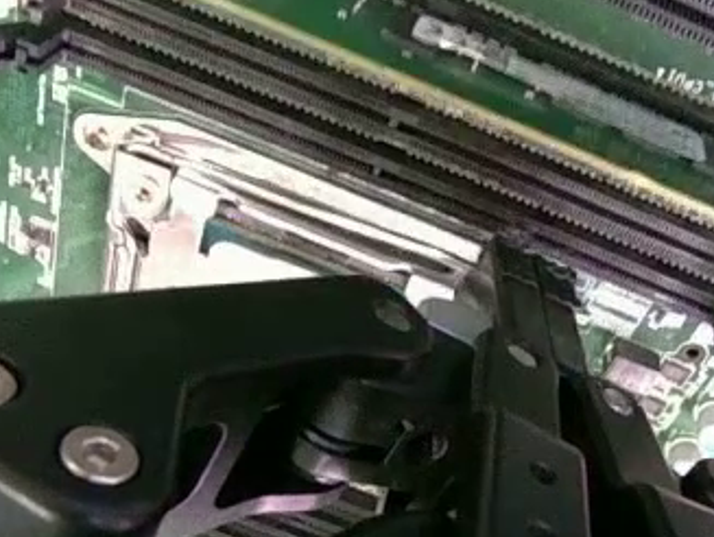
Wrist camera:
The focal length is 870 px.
Query: The point at (x=136, y=337) vs the point at (x=280, y=254), which is nearer the lens?
Result: point at (x=136, y=337)
Query: Give the depth of the point at (x=51, y=188) relative to the camera. Measure in metres.
Result: 0.188
Query: The point at (x=411, y=44) is how far from the point at (x=88, y=49) (metres)?
Result: 0.065
Query: Tell me how far into the scene the point at (x=88, y=49) sits, measured from the camera. Measure in metres.
Result: 0.162
Query: Does the point at (x=411, y=44) lie farther from the camera than the point at (x=402, y=140)?
Result: No
